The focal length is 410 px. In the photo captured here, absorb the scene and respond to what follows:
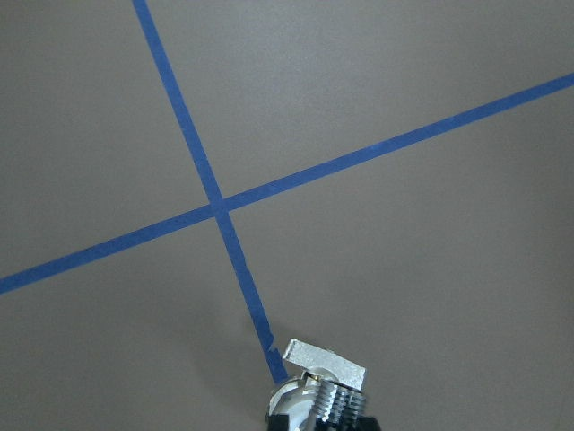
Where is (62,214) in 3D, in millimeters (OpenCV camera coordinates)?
(-157, 0, 290)

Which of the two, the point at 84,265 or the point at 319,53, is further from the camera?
the point at 319,53

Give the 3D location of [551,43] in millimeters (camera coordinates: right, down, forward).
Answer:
(218, -140, 339)

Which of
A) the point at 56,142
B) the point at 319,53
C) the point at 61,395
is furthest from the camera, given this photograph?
the point at 319,53

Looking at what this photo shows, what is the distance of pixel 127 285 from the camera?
11.19 inches

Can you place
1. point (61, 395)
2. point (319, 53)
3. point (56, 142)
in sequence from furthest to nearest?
1. point (319, 53)
2. point (56, 142)
3. point (61, 395)

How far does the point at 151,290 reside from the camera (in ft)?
0.933

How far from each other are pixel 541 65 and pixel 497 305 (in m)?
0.198

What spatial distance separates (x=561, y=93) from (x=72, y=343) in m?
0.411

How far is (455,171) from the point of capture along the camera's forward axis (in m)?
0.313

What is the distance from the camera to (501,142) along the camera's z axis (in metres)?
0.320

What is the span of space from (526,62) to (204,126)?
0.863 ft

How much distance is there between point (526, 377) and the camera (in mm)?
288

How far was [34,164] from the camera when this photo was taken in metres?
0.295

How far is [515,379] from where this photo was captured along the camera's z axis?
0.287 metres

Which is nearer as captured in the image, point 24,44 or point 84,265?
point 84,265

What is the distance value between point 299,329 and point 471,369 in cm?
12.3

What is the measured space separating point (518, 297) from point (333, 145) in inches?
6.86

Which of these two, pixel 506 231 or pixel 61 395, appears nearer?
pixel 61 395

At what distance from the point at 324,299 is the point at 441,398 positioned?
0.103 metres

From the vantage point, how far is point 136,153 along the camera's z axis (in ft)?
0.988

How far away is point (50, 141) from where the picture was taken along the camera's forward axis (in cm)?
29.8

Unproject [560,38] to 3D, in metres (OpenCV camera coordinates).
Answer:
(0.226, -0.146, 0.341)
